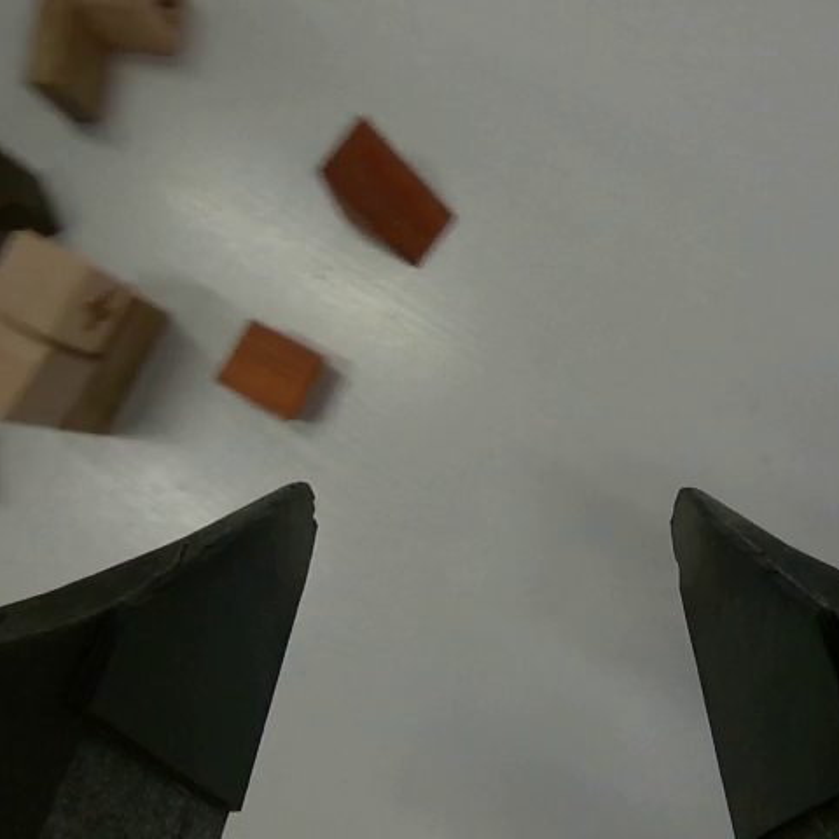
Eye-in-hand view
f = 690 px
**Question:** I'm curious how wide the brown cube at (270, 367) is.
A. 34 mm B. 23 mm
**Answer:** A

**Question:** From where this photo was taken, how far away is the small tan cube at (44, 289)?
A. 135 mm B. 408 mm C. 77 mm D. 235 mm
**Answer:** D

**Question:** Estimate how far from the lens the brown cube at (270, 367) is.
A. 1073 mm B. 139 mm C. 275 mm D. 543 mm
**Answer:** C

